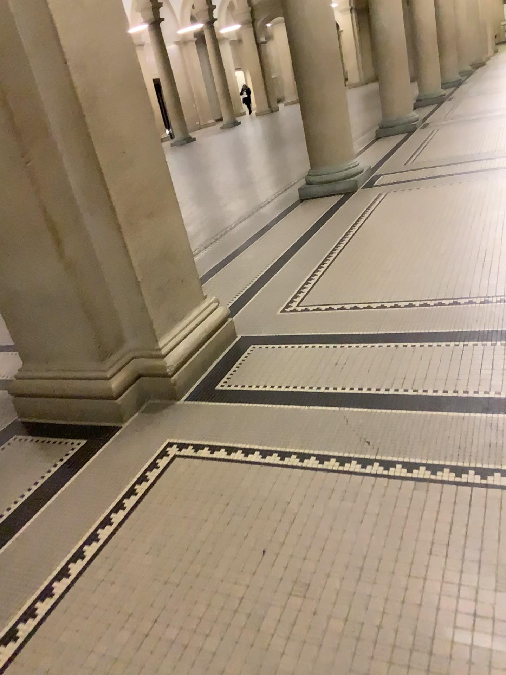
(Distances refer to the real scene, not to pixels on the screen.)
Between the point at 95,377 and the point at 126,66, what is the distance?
1486mm

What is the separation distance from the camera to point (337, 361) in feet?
9.24

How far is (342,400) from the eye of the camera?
2.47 meters

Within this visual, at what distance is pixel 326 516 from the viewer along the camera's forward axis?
185 cm

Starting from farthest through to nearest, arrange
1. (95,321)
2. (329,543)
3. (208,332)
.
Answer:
1. (208,332)
2. (95,321)
3. (329,543)

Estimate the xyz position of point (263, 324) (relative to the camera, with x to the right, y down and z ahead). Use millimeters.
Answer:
(73, -36, 3432)

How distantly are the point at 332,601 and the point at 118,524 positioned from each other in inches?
33.9

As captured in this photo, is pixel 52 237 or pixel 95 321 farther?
pixel 95 321

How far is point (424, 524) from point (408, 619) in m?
0.33

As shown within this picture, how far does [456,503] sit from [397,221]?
3.50 meters

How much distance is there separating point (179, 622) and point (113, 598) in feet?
0.82

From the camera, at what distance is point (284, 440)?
7.59 ft

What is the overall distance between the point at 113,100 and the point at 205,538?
1943mm

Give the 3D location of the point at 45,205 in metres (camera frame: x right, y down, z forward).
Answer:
(-0.92, -0.55, 2.50)

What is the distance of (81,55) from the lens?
2395 mm

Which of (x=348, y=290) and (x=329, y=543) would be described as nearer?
(x=329, y=543)

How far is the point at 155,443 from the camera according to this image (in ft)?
8.20

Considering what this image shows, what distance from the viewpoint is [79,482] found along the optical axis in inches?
92.2

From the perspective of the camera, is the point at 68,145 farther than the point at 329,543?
Yes

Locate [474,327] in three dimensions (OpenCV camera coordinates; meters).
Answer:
(1.11, -0.02, 2.79)

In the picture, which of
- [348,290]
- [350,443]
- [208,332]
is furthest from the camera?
[348,290]

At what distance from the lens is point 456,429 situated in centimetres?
210

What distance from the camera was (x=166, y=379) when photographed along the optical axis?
2.89m
